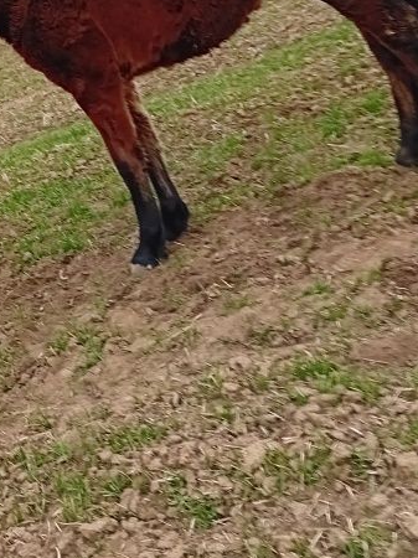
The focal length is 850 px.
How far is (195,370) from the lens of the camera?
12.8ft

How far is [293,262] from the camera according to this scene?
179 inches

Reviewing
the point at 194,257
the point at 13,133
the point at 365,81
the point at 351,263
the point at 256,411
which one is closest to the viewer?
the point at 256,411

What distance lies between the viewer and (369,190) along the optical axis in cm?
504

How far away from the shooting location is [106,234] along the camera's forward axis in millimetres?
6008

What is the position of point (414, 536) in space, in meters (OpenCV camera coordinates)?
(0.61, 0.76, 2.61)

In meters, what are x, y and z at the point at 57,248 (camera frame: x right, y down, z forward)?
(-1.09, -0.22, 6.06)

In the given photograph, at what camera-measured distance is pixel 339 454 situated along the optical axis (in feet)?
9.86

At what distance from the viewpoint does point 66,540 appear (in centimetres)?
311

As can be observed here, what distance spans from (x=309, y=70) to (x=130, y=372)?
476 centimetres

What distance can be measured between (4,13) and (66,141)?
13.2 ft

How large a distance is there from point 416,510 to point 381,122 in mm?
3806

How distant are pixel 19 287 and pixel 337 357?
9.09 feet

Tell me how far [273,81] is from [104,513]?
18.7ft

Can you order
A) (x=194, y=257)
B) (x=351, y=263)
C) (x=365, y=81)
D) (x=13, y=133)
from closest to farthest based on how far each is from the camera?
1. (x=351, y=263)
2. (x=194, y=257)
3. (x=365, y=81)
4. (x=13, y=133)

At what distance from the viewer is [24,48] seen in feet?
16.9

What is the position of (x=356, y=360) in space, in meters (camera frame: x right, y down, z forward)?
(0.60, 0.33, 3.55)

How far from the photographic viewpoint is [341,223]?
15.6 feet

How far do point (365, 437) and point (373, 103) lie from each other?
3.88 metres

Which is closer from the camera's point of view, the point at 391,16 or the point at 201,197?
the point at 391,16

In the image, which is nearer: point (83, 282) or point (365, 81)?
point (83, 282)

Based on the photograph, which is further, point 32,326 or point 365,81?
point 365,81

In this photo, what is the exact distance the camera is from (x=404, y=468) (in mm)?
2868
